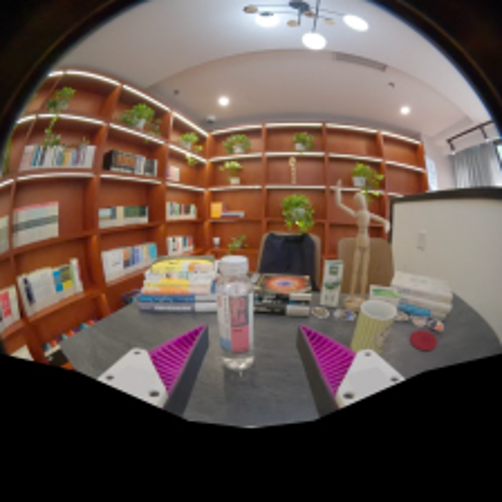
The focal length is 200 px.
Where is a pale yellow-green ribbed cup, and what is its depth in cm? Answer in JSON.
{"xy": [375, 319], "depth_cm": 26.6}
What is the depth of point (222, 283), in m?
0.260
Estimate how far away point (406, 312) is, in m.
0.403
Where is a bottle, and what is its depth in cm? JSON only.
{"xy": [234, 287], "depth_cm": 25.6}
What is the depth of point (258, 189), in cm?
256.0
